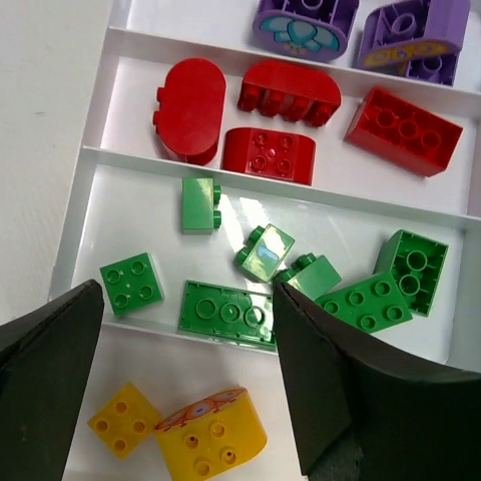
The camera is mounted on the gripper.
Give the horizontal offset in the image from the fingertips to the purple lego near <307, 29>.
Answer: Right: 7.0 cm.
hmm, the small green lego near <130, 281>... left of my hand or right?
Answer: Left.
Should the jaws be shifted right to match up with the green brick near <414, 258>?
Answer: Yes.
How far forward until the jaws are level with the purple lego near <307, 29>?
Answer: 17.9 cm.
